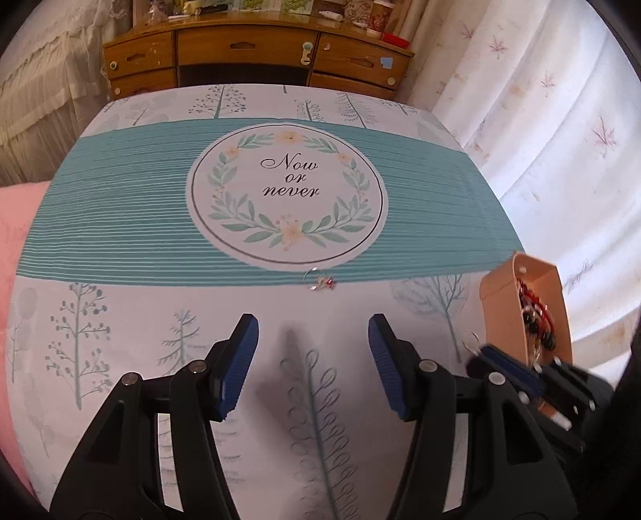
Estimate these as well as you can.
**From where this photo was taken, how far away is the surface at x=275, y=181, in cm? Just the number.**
23.1

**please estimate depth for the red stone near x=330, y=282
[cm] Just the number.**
18.9

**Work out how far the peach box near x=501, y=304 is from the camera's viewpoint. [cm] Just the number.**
17.9

